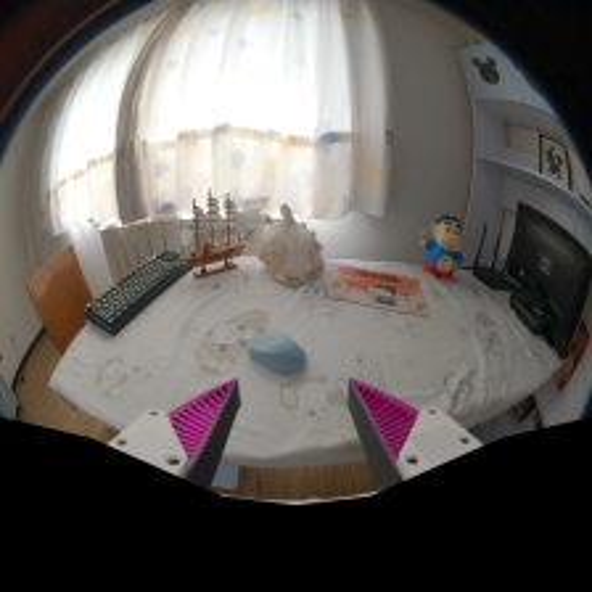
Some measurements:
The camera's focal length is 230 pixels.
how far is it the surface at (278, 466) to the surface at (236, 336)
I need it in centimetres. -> About 24.9 cm apart.
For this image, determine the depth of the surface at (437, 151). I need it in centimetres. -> The surface at (437, 151) sits about 68.3 cm away.
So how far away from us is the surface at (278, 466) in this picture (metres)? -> The depth is 0.236 m.
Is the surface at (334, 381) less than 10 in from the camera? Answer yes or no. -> No.
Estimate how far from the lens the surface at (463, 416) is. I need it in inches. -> The depth is 10.7 in.
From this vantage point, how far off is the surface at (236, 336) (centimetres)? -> I'd say 42.0 cm.
